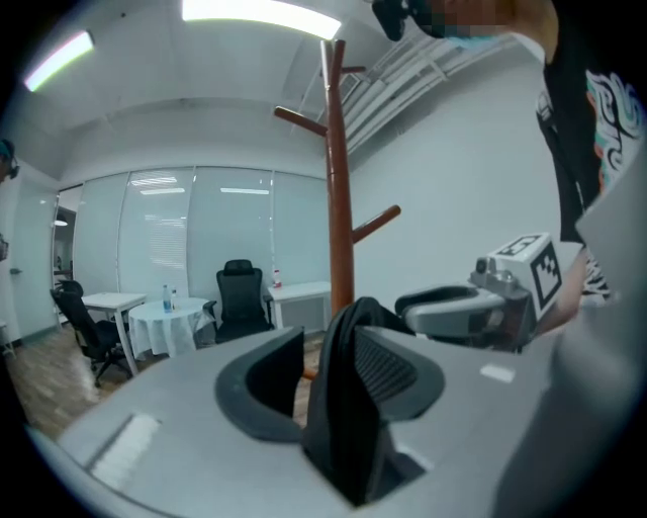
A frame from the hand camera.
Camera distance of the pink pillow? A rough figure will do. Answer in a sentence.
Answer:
This image doesn't seem to have a pink pillow in it.
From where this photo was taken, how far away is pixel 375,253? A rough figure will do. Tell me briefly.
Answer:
About 2.2 metres from the camera.
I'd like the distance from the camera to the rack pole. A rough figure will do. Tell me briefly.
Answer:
About 0.2 metres from the camera.
